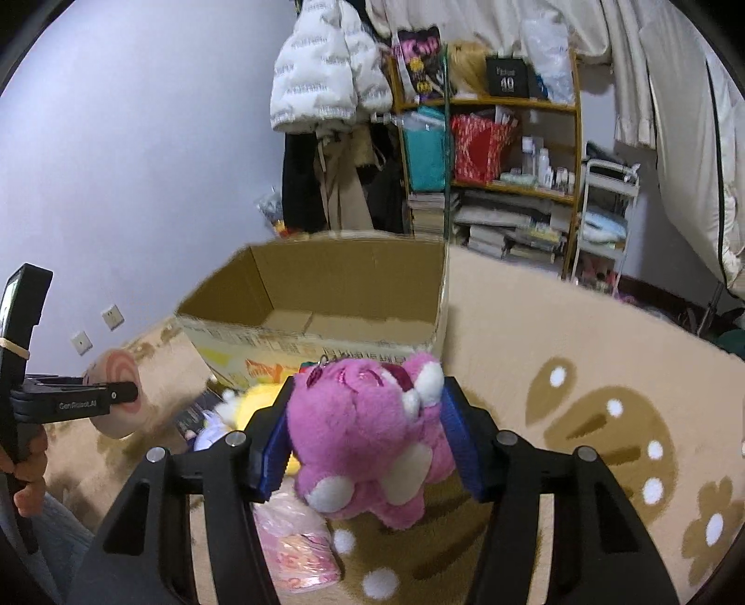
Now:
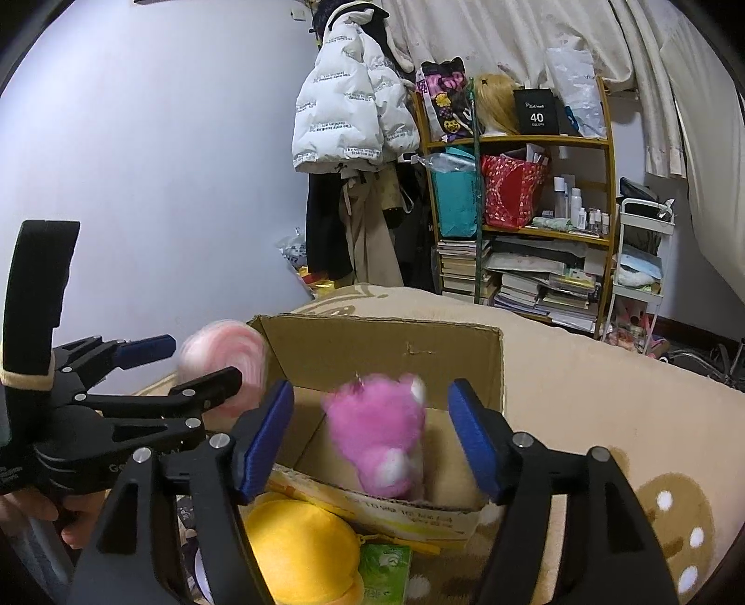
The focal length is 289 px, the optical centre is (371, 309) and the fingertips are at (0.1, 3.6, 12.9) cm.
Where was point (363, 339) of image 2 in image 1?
[338, 258]
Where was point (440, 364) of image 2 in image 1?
[401, 274]
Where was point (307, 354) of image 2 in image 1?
[290, 275]
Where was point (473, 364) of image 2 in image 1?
[426, 272]
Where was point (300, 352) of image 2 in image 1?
[284, 275]
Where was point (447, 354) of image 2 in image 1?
[406, 265]
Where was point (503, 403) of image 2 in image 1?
[445, 295]
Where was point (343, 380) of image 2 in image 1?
[321, 297]
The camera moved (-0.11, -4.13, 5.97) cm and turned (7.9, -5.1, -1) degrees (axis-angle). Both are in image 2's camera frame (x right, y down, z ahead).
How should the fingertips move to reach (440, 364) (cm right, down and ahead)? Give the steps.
In image 1: (401, 274)
Lens distortion: small
With the camera's turn undone = (401, 274) rotated by (-7.9, 5.1, 1) degrees = (427, 315)
Parallax in y = 315 - 364 = -49 px
Pixels from centre = 315 - 309 = 6 px
Depth = (focal length * move down - pixels from centre * move ahead) / parallax = (289 * (-4.13) - 6 * 5.97) / (-49) = (-1193.57 - 35.82) / (-49) = -1229.39 / (-49) = 25.1 cm
Right of the camera ~ 6.2 cm
Down from the camera ~ 5.0 cm
Offset = (right, down, depth) - fingertips = (6.2, 5.0, 25.1) - (0.1, 3.6, 12.9) = (6.1, 1.4, 12.2) cm
Is that point where the fingertips would close? no
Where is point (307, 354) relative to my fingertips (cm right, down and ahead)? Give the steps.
In image 1: (290, 275)
Lens distortion: small
With the camera's turn undone = (290, 275) rotated by (-7.9, 5.1, 1) degrees = (318, 314)
Parallax in y = 314 - 354 = -40 px
Pixels from centre = 314 - 309 = 5 px
Depth = (focal length * move down - pixels from centre * move ahead) / parallax = (289 * (-4.13) - 5 * 5.97) / (-40) = (-1193.57 - 29.85) / (-40) = -1223.42 / (-40) = 30.6 cm
Right of the camera ~ -7.0 cm
Down from the camera ~ 4.9 cm
Offset = (right, down, depth) - fingertips = (-7.0, 4.9, 30.6) - (0.1, 3.6, 12.9) = (-7.1, 1.3, 17.7) cm
Is that point where the fingertips would close? no
